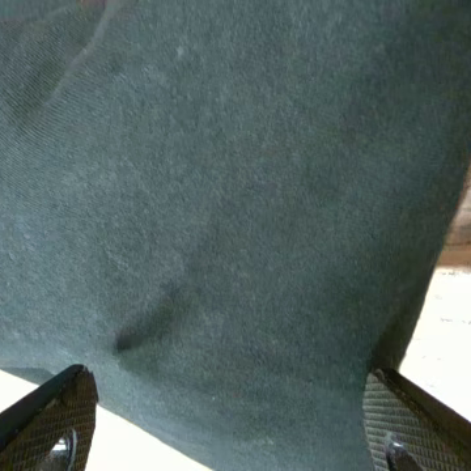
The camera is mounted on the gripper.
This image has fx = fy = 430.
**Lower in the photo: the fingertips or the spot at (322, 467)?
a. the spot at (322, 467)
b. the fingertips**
a

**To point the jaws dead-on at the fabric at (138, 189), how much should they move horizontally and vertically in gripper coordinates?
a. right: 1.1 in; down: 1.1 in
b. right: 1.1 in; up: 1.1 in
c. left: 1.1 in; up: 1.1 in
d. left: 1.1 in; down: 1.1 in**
c

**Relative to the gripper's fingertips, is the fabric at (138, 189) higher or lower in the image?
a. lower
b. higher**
b

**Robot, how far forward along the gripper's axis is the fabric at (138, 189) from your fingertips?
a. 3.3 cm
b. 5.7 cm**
b

